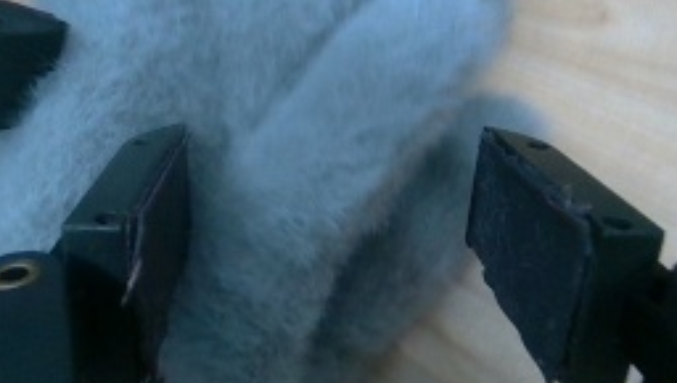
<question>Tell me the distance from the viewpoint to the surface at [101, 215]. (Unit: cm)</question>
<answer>6.9cm</answer>
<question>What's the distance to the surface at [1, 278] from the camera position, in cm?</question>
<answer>6.3cm</answer>
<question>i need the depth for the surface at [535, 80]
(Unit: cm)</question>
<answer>16.9cm</answer>
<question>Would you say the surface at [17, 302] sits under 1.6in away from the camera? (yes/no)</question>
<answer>no</answer>
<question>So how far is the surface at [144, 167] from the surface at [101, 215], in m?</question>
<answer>0.014m</answer>
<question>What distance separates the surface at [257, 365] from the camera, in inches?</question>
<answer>3.8in</answer>
